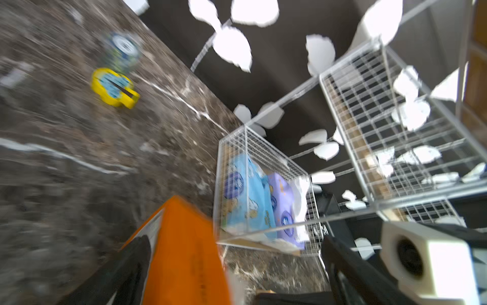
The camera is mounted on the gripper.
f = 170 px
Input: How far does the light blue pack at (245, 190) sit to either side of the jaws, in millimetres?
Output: Roughly 10 mm to the right.
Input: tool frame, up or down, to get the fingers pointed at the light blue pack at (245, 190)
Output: In the end effector's frame, the vertical direction toward the light blue pack at (245, 190) is down.
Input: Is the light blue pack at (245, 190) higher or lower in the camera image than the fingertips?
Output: The light blue pack at (245, 190) is higher in the camera image.
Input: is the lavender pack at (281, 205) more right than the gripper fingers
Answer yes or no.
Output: Yes.
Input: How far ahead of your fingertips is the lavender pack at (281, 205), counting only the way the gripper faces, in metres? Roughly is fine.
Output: Looks like 0.20 m.
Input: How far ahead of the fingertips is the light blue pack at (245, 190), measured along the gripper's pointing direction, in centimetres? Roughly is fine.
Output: The light blue pack at (245, 190) is 17 cm ahead.
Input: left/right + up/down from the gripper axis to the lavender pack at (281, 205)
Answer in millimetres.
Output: In the gripper frame, pointing the fingers straight at the lavender pack at (281, 205) calls for a shift of 88 mm to the right and 171 mm down.
